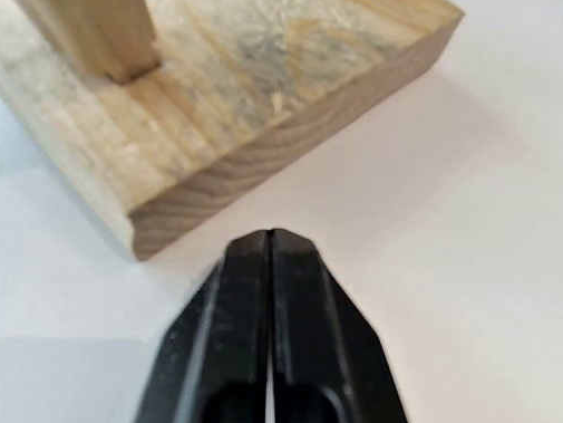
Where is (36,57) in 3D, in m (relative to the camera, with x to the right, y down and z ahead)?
(-0.069, -0.043, 0.094)

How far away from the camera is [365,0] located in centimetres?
13.2

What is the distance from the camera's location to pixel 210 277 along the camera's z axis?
77 millimetres

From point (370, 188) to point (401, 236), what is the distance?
1.9 cm

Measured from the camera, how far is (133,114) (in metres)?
0.091

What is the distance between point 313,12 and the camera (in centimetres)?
12.4

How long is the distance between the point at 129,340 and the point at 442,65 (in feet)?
0.528

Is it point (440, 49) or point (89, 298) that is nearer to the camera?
point (89, 298)

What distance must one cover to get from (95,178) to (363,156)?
8.6 cm

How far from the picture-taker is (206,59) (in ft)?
0.344

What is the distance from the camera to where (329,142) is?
12.5 centimetres

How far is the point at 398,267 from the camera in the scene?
102 millimetres

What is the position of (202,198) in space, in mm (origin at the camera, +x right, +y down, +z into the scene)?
(-23, -4, 96)

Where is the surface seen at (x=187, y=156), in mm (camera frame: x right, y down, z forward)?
(-24, -14, 87)

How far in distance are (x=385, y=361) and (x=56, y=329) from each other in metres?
0.078

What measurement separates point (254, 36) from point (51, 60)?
61 millimetres

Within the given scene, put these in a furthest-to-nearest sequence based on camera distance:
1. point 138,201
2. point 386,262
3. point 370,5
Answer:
point 370,5
point 386,262
point 138,201

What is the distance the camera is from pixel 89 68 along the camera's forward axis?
91 mm

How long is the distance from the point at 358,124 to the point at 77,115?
94mm

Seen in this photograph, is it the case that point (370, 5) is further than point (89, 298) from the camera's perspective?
Yes

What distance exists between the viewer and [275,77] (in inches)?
4.15

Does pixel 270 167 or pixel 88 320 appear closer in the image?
pixel 88 320

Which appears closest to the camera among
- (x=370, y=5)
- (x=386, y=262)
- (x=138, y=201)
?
(x=138, y=201)
